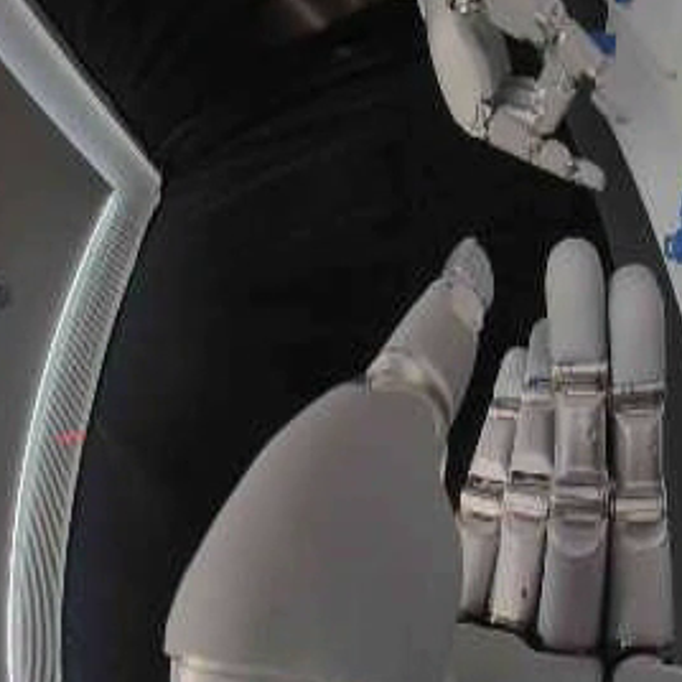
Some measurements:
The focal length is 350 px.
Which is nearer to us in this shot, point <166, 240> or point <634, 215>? point <634, 215>
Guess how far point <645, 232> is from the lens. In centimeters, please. 25.0
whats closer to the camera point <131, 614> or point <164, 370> point <131, 614>
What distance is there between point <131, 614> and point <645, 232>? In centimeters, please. 122.6
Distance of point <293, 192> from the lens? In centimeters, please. 124.1
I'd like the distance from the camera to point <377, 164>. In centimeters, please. 114.8
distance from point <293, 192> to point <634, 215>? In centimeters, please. 112.1
